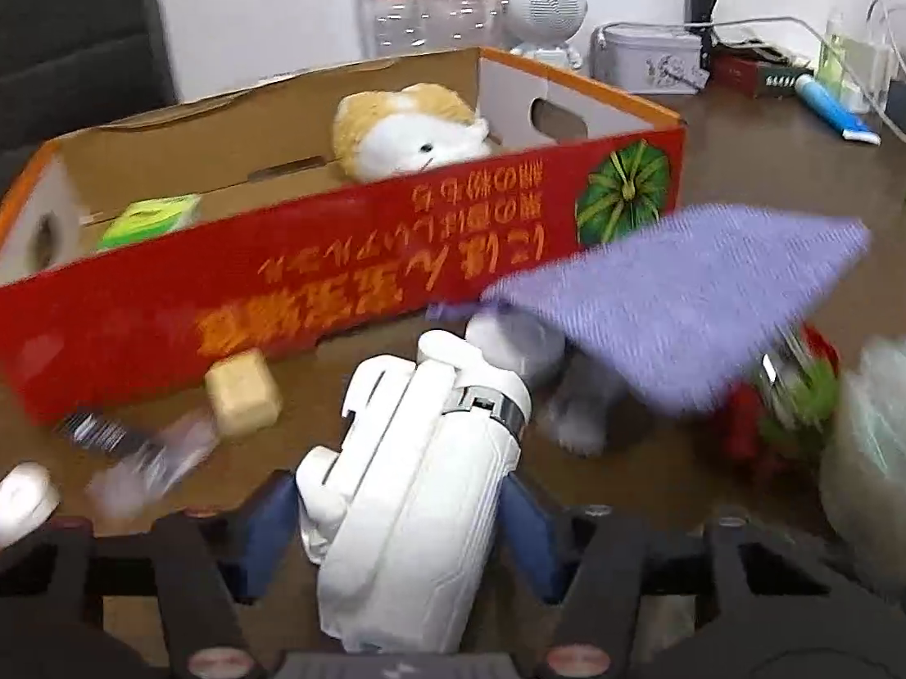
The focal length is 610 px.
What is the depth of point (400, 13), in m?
0.477
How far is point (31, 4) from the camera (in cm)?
33.5
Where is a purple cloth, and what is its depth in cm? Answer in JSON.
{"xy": [675, 292], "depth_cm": 17.3}
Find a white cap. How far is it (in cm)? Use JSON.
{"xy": [18, 501], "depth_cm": 18.2}
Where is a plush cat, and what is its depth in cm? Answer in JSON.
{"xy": [405, 129], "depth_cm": 33.3}
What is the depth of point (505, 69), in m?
0.400
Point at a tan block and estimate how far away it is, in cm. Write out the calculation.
Location: (242, 395)
Edges: (211, 404), (276, 383)
Size in pixels = √((276 - 211)² + (404 - 383)²) = 68 px
Physical size ≈ 2.6 cm
Distance from the camera = focal length · physical size / size in pixels = 610 · 2.6 / 68 = 23.3 cm
